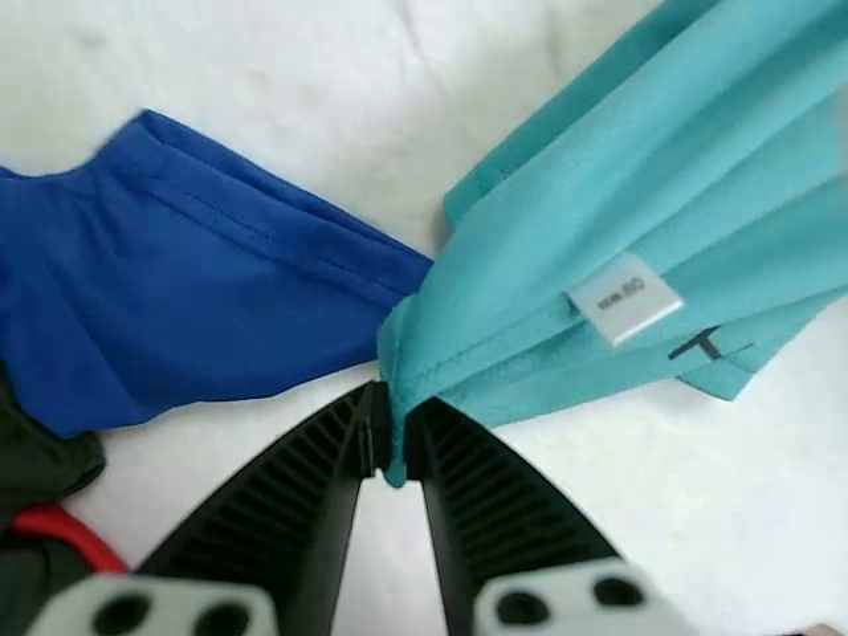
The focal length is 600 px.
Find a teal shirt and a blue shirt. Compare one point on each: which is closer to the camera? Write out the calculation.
Teal shirt: at (636, 186), depth: about 13.5 cm
Blue shirt: at (174, 305), depth: about 18.2 cm
Depths: 13.5 < 18.2
Closer to the camera: teal shirt
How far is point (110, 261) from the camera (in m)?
0.182
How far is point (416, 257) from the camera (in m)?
0.178
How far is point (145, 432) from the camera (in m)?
0.212
